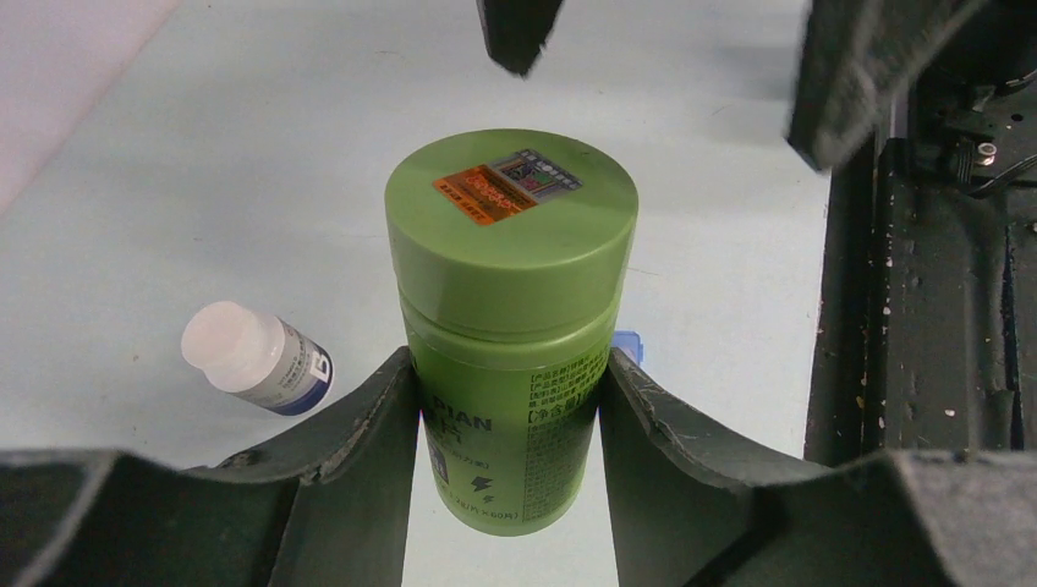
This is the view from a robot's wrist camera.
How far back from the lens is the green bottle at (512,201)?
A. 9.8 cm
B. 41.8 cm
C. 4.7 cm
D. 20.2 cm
A. 9.8 cm
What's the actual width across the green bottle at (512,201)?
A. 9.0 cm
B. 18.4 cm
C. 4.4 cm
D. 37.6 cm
C. 4.4 cm
